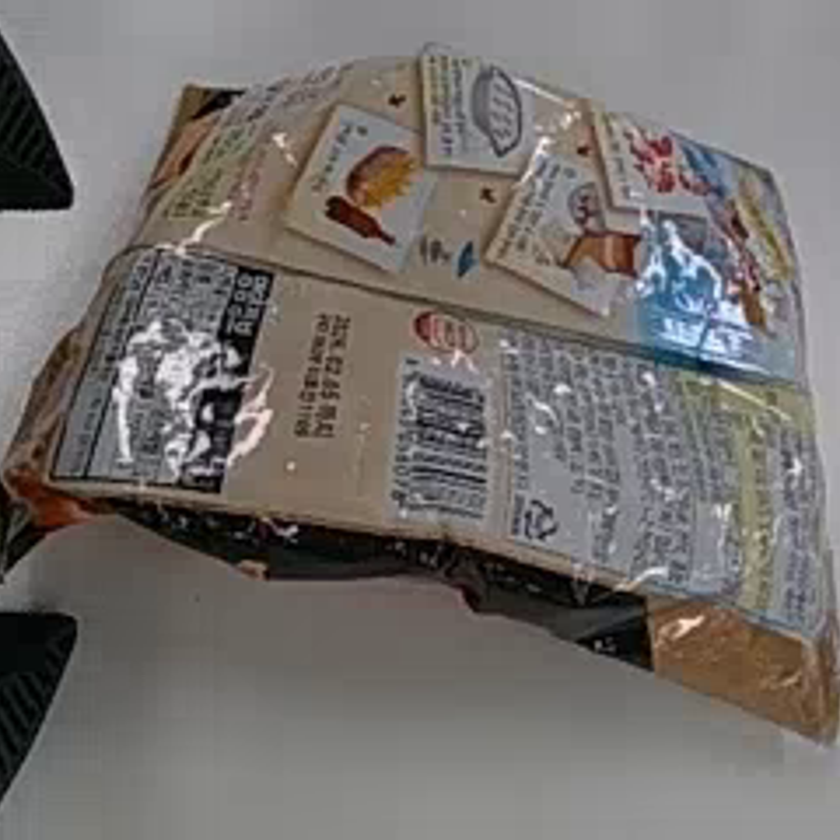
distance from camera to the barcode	5.9 inches
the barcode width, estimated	0.7 inches
